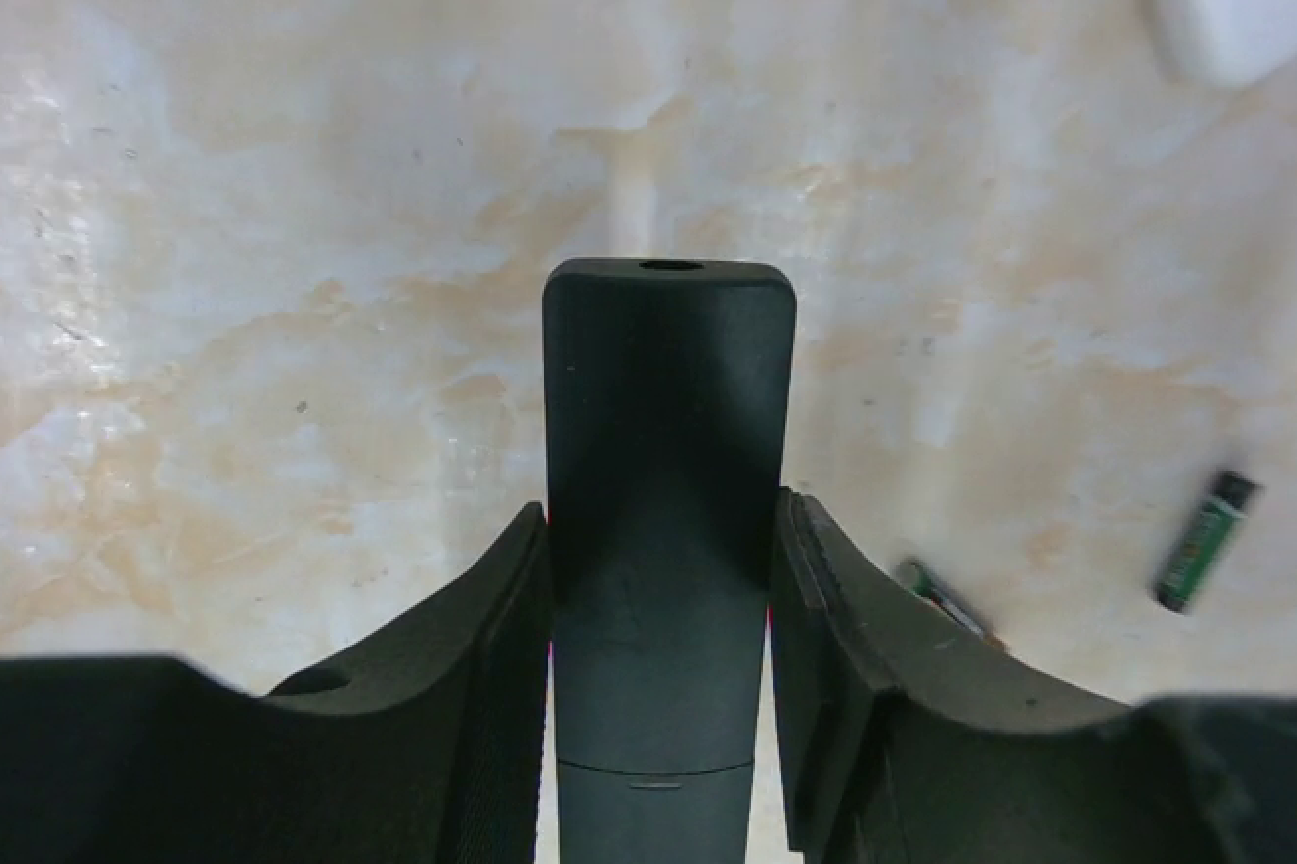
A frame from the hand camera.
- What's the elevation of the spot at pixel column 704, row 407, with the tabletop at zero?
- 6.3cm
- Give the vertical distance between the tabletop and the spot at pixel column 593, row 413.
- 5.9cm
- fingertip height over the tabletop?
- 5.2cm
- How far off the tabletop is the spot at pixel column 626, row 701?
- 6.0cm
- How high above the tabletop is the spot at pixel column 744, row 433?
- 6.4cm
